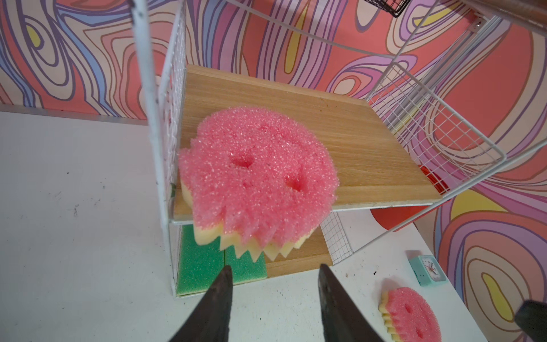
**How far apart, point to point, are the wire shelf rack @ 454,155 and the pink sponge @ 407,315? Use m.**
Approx. 0.427 m.

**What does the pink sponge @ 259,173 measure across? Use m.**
Approx. 0.097 m.

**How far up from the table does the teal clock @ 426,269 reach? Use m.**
Approx. 0.030 m.

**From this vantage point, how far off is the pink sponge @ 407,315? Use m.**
Approx. 0.356 m.

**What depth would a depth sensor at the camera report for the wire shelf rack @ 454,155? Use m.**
Approx. 0.535 m.

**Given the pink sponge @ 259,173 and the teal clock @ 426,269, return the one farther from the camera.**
The teal clock.

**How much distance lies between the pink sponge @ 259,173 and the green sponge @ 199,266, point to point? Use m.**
Approx. 0.253 m.

